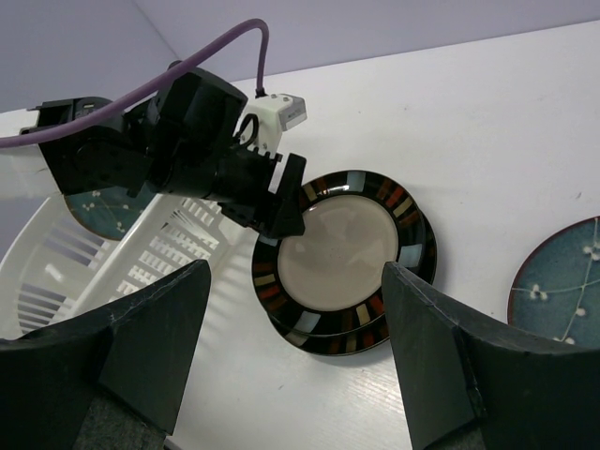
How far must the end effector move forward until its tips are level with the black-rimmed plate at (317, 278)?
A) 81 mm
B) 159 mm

B)

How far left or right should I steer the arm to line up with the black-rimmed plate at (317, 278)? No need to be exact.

right by 16 mm

